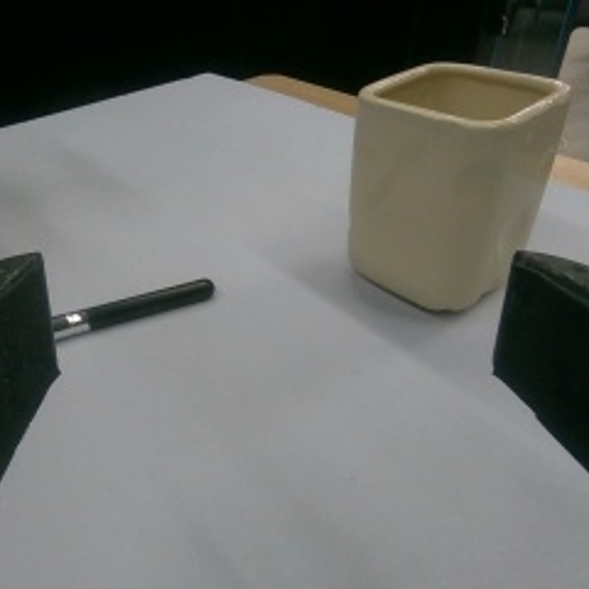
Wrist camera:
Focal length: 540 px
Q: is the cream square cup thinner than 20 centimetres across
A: Yes.
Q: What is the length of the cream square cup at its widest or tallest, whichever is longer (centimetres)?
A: 13.4
